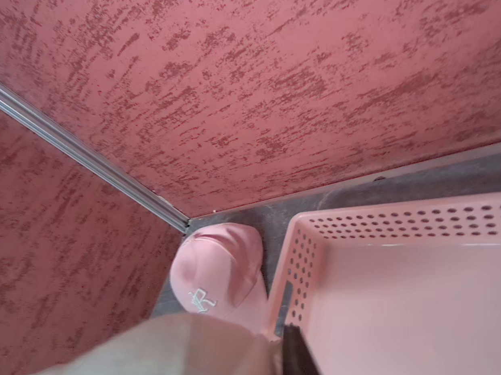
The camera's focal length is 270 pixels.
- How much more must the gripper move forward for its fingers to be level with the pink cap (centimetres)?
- About 27.5 cm.
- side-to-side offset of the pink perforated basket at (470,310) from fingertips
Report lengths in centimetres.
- Right: 21.9 cm.
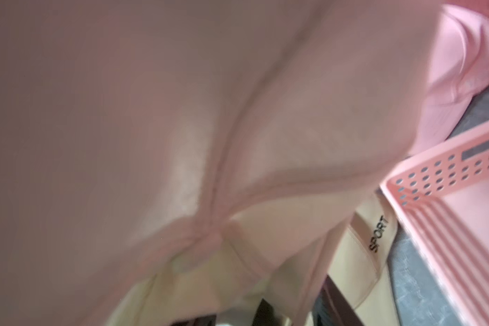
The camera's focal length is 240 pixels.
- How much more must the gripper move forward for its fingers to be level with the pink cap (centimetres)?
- About 29.7 cm.
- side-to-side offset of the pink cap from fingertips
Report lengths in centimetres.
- Right: 29.5 cm.
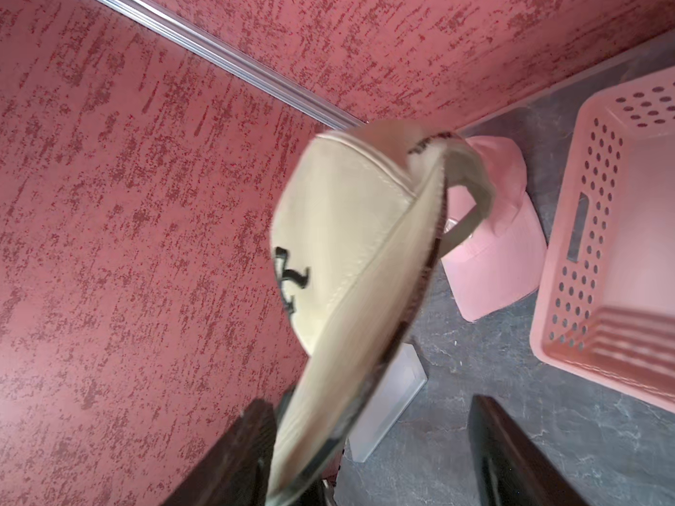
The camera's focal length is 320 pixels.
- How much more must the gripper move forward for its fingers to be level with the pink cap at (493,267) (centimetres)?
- About 30.3 cm.
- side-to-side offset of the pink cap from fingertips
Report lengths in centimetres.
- Right: 16.4 cm.
